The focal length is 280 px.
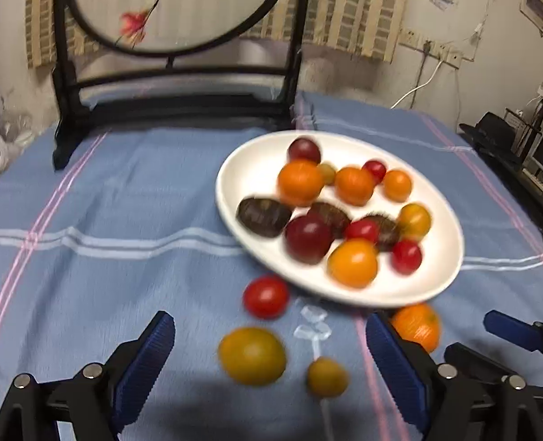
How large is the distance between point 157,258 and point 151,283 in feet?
0.081

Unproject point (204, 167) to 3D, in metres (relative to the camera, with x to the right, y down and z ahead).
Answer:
(-0.082, -0.066, 0.326)

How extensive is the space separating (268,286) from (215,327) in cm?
4.7

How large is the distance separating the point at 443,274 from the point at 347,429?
0.496 ft

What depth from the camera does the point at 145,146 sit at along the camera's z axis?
1.132 ft

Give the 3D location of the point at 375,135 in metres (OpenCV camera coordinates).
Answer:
(0.193, -0.163, 0.472)

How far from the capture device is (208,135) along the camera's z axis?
0.387m

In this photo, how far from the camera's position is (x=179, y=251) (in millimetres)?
216

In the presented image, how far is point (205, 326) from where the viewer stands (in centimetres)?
17.7

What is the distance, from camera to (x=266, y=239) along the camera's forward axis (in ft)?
0.756

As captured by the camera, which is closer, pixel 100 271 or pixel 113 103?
pixel 100 271

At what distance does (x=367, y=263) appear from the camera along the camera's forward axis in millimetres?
192

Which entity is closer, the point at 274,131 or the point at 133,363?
the point at 133,363

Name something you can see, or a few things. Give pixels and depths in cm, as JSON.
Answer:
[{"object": "small red tomato", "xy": [266, 296], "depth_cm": 17.8}, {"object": "yellow-green round fruit", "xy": [252, 354], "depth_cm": 13.8}, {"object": "smaller olive-coloured round fruit", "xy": [326, 376], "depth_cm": 14.3}, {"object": "desk", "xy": [95, 262], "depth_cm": 20.1}]

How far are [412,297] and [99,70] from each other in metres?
1.251

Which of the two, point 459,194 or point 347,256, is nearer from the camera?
point 347,256

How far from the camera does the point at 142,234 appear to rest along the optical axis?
0.765 ft

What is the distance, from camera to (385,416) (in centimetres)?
13.8
